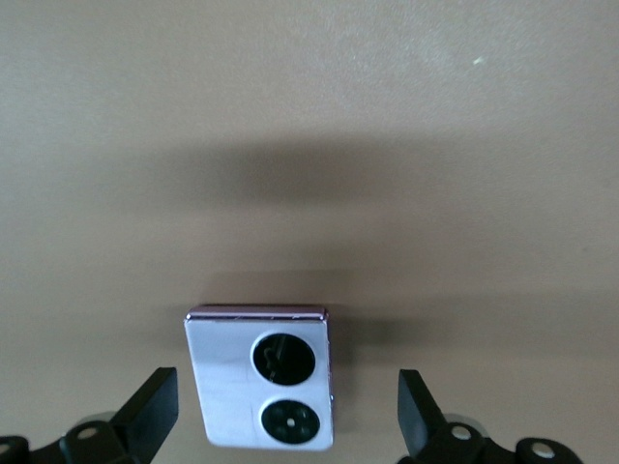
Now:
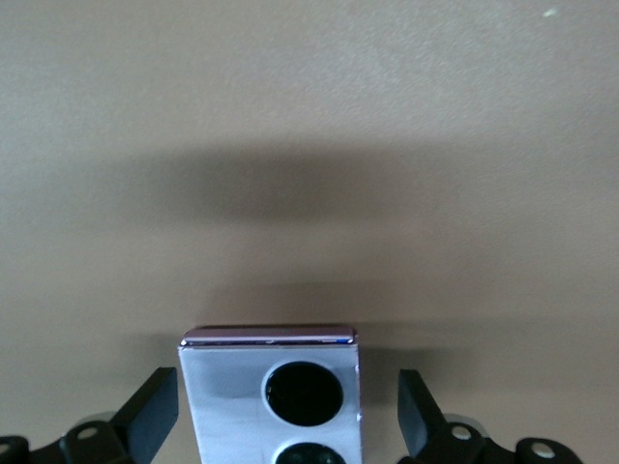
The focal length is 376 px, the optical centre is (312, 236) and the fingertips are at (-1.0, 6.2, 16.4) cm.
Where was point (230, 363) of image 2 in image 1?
[225, 334]
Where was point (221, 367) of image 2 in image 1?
[218, 336]
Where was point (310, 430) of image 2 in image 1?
[289, 389]
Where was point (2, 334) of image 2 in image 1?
[42, 305]
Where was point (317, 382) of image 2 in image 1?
[294, 350]
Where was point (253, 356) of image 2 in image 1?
[244, 328]
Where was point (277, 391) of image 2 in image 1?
[263, 356]
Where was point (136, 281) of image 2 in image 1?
[150, 263]
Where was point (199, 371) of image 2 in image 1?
[201, 339]
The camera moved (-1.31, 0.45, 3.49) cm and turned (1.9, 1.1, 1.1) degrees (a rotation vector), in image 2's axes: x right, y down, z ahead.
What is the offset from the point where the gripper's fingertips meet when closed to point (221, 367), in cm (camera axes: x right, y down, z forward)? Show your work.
In image 1: (218, 336)
Lens distortion: small
Without the rotation = (218, 336) rotated by (-1.9, -1.1, -1.1) degrees = (211, 352)
Disparity in y = 352 - 367 = -15 px
Pixels from centre = 352 - 236 = 116 px
Depth = (focal length · move down - pixels from centre · move ahead) / disparity = (376 · 0.45 - 116 · 3.49) / (-15) = (169.2 - 404.84) / (-15) = -235.64 / (-15) = 15.7 cm
Right of the camera = (x - centre x) · depth / focal length = (221 - 312) · 15.7 / 376 = -3.8 cm
Down from the camera = (y - centre y) · depth / focal length = (367 - 236) · 15.7 / 376 = 5.5 cm
Offset = (right, down, depth) - fingertips = (-3.8, 5.5, 15.7) - (-1.0, 6.2, 16.4) = (-2.8, -0.7, -0.7) cm
Is that point where the fingertips would close? maybe
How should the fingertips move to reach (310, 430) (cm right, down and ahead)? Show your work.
In image 1: (289, 389)
Lens distortion: small
Without the rotation = (289, 389) rotated by (-1.9, -1.1, -1.1) degrees = (284, 404)
Disparity in x = 284 - 310 = -26 px
Pixels from centre = 284 - 312 = -28 px
Depth = (focal length · move right - pixels from centre · move ahead) / disparity = (376 · (-1.31) - (-28) · 3.49) / (-26) = (-492.56 - (-97.72)) / (-26) = -394.84 / (-26) = 15.2 cm
Right of the camera = (x - centre x) · depth / focal length = (310 - 312) · 15.2 / 376 = -0.1 cm
Down from the camera = (y - centre y) · depth / focal length = (430 - 236) · 15.2 / 376 = 7.8 cm
Offset = (right, down, depth) - fingertips = (-0.1, 7.8, 15.2) - (-1.0, 6.2, 16.4) = (0.9, 1.6, -1.2) cm
Is that point where the fingertips would close? maybe
